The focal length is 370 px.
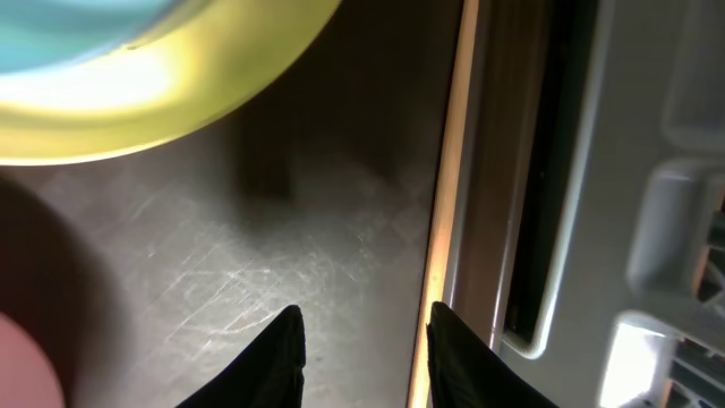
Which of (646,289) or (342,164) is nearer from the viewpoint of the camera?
(646,289)

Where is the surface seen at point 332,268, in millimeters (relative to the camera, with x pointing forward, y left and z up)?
(138, 10, -25)

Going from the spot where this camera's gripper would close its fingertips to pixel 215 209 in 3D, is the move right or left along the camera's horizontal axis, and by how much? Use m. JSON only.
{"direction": "left", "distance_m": 0.049}

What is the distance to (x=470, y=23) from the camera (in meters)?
0.127

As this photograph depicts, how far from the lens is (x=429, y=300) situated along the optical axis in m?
0.148

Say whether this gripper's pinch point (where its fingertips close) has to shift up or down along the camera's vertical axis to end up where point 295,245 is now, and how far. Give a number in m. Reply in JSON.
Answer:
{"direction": "up", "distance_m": 0.019}

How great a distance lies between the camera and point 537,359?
0.125 meters

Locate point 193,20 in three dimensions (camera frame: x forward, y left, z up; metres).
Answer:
(0.110, 0.050, 0.054)

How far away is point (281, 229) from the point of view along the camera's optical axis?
0.431 feet

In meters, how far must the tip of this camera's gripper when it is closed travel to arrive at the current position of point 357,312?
0.050

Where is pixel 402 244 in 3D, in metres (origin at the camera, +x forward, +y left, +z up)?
(0.142, -0.017, -0.016)

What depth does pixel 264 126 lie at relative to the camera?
0.403ft

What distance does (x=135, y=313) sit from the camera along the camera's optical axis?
0.419ft

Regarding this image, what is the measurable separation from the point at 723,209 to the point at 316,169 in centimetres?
11.1

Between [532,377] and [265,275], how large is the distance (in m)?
0.101

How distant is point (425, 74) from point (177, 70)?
0.264ft

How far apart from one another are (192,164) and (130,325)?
62mm

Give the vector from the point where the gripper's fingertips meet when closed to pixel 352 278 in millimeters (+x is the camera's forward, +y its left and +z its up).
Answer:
(46, 2, 6)

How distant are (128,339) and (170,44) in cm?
10.1

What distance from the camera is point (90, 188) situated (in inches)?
4.57

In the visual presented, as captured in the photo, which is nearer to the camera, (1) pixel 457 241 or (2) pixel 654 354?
(2) pixel 654 354

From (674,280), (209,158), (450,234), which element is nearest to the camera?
(674,280)

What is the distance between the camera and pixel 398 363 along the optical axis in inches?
6.03

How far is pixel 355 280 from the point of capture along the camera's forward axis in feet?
0.463

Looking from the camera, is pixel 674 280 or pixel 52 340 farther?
pixel 52 340

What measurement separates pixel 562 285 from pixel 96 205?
151 mm

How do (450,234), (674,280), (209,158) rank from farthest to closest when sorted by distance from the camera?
(450,234)
(209,158)
(674,280)
